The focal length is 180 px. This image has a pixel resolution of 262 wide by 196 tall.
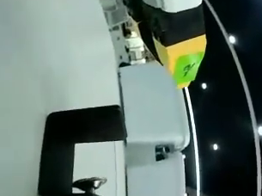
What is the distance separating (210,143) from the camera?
169.49 inches

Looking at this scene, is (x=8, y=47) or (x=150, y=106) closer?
(x=8, y=47)

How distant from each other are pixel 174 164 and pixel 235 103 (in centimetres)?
327.4

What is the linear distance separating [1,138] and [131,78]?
2.562 feet

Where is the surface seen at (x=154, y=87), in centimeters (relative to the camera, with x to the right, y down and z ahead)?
(10.3, -4.4, 79.8)

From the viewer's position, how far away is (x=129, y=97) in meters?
0.807

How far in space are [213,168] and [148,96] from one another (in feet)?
13.921

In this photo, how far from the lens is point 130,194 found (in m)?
0.669

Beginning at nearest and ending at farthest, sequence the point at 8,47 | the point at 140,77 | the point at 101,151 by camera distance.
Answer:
the point at 8,47 < the point at 101,151 < the point at 140,77

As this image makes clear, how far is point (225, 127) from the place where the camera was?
366.2cm

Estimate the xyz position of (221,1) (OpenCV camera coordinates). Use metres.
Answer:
(1.910, -1.948, 2.942)

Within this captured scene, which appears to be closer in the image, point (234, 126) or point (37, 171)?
point (37, 171)

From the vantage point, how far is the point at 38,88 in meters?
0.108

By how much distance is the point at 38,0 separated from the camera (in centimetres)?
12.0

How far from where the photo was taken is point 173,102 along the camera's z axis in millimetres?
759

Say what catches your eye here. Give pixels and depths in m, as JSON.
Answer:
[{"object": "black C-shaped metal clamp fixture", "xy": [58, 148], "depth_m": 0.109}]

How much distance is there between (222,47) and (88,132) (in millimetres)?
4100

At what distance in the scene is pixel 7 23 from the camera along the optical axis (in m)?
0.078
